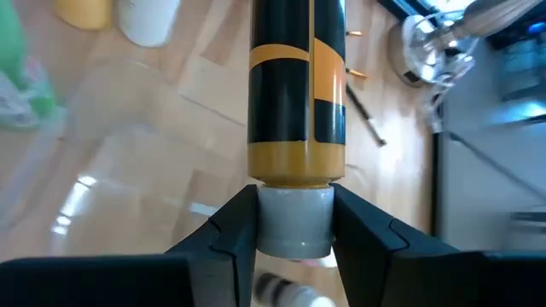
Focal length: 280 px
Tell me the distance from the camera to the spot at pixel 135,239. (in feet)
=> 0.8
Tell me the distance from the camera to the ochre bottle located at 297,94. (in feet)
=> 0.3
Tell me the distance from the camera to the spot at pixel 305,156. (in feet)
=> 0.3
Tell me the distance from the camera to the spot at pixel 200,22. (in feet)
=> 1.1
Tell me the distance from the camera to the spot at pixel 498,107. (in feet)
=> 8.4
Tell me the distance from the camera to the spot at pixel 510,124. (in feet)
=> 8.6
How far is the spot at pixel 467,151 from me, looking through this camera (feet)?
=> 7.1
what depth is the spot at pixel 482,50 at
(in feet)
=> 8.6
